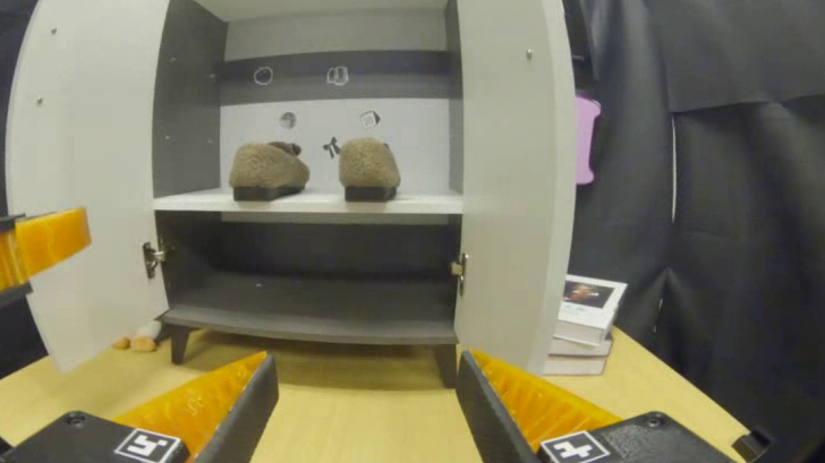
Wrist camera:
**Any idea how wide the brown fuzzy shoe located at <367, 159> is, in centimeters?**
7.1 cm.

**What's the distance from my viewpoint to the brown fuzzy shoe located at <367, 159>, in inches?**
16.7 in.

